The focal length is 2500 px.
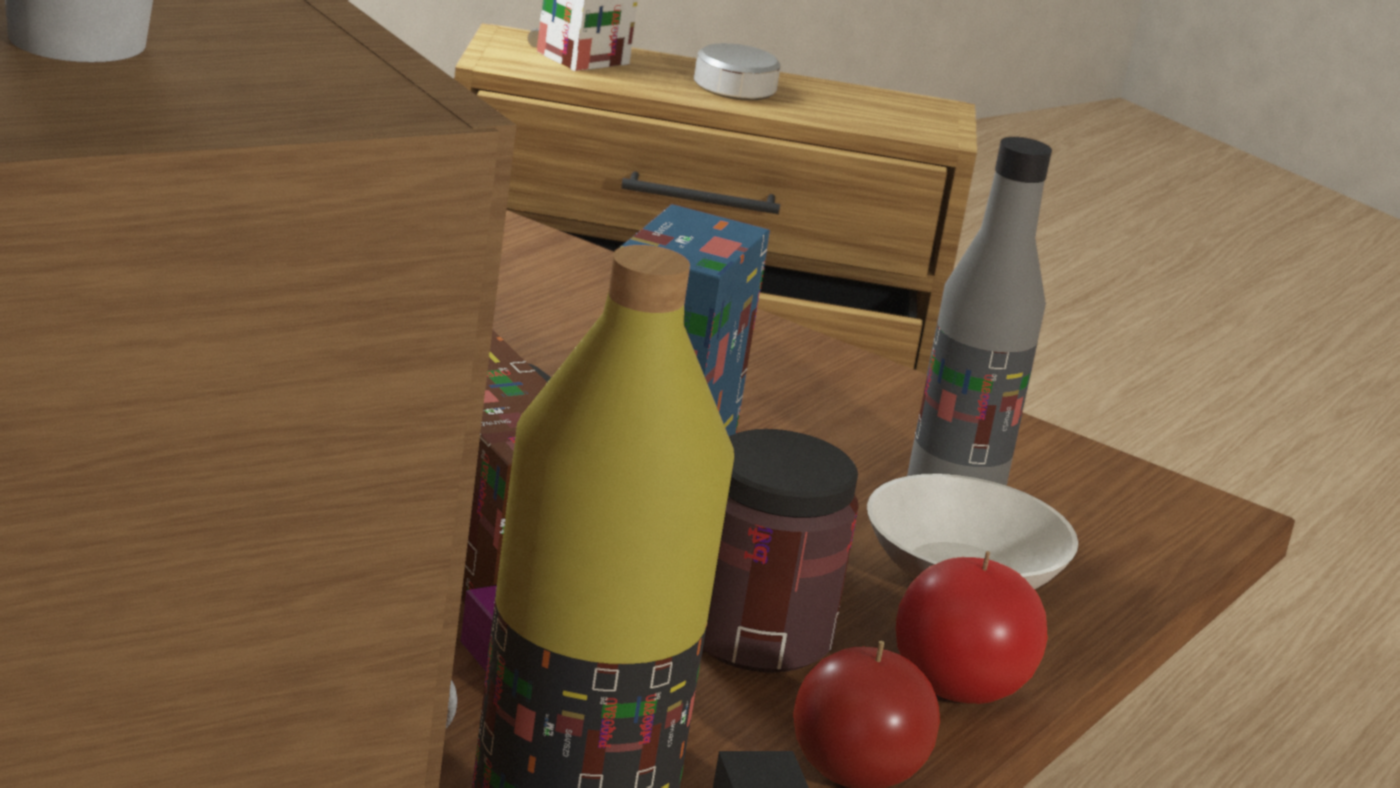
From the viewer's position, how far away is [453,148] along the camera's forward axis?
2.698 ft

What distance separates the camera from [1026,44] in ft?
16.138

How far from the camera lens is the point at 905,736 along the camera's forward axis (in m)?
1.190

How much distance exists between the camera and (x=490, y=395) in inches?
52.59

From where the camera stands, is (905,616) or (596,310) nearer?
(905,616)

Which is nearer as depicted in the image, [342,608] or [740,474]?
[342,608]

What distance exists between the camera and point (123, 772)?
861 millimetres

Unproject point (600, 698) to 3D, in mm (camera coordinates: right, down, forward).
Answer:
(-40, 122, 1003)

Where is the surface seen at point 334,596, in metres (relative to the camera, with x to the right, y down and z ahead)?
(-0.128, 0.071, 0.876)

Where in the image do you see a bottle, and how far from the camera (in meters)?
[608, 551], 0.975 meters

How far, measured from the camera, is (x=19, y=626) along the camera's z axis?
32.03 inches

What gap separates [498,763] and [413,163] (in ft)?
1.034

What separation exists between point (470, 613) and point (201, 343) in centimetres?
49.4

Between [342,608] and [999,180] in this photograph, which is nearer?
[342,608]

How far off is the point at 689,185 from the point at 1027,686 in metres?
1.246

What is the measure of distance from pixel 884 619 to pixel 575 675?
0.410 m

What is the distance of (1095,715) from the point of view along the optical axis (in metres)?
1.360

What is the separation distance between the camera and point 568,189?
8.286 ft
